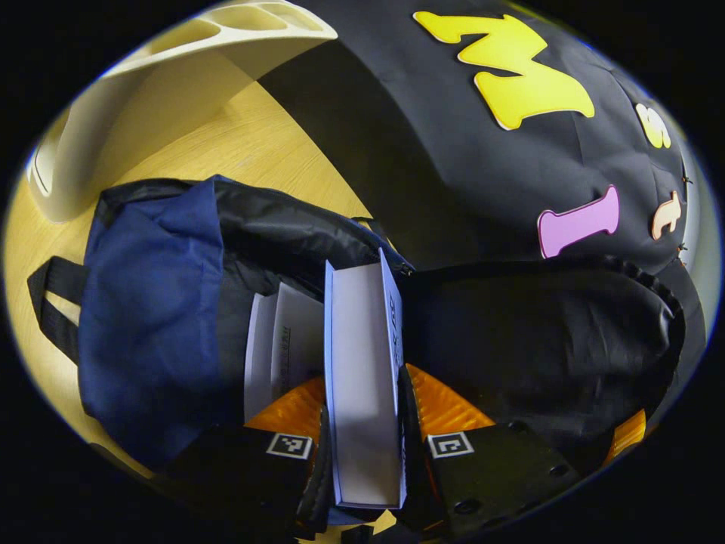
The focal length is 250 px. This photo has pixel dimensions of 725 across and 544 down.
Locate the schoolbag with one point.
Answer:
(150, 317)

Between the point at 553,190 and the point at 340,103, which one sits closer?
the point at 340,103

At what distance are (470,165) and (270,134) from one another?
0.345 meters

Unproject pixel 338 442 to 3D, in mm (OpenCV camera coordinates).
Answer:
(-12, 94, 88)

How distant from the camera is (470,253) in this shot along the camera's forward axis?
51.9 cm

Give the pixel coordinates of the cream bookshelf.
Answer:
(135, 113)

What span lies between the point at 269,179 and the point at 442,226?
35.8 centimetres

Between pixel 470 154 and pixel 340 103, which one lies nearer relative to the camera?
pixel 340 103

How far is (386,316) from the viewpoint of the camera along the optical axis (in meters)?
0.126

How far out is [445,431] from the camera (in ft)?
0.227

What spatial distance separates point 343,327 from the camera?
126 millimetres

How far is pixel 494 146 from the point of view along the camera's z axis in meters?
0.326

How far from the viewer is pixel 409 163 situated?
1.255ft

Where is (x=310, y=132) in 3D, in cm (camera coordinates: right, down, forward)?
(-9.5, -28.6, 35.7)

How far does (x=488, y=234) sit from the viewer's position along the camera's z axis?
0.462 metres

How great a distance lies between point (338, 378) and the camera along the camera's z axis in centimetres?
11.0

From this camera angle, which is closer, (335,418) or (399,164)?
(335,418)

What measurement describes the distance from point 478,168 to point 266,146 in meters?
0.364

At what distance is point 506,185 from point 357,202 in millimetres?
308

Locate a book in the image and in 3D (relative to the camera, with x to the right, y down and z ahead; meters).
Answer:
[362,378], at (0.000, 0.060, 0.108)
